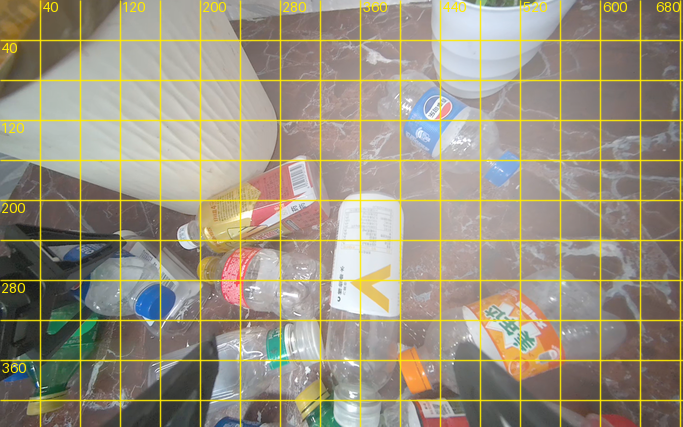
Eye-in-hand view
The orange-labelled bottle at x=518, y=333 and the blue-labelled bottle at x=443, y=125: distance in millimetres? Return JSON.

{"value_mm": 178}

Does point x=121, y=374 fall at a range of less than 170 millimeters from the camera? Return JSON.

{"value": false}

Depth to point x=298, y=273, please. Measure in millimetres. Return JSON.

{"value_mm": 226}

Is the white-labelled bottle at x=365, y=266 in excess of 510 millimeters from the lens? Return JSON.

{"value": false}

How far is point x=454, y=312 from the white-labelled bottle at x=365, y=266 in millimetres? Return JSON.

{"value_mm": 82}

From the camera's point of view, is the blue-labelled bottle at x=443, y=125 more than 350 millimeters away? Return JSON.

{"value": false}

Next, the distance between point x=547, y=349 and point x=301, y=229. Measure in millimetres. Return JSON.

{"value_mm": 232}

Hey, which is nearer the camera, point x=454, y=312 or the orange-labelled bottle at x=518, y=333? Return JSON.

{"value": "orange-labelled bottle at x=518, y=333"}

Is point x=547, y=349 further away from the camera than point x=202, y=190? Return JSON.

{"value": false}

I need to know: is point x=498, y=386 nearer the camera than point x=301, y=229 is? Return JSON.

{"value": true}

